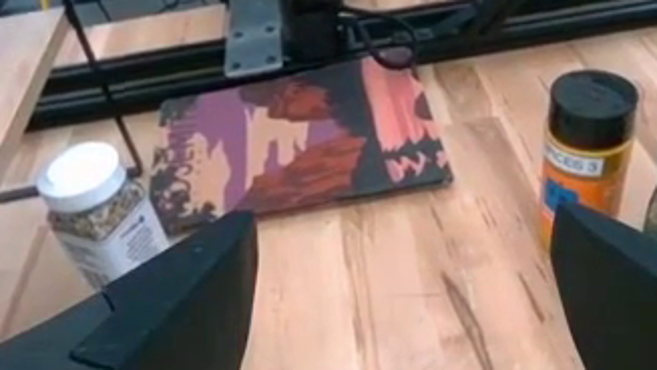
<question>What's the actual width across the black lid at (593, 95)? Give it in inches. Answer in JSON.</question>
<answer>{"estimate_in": 1.6}</answer>
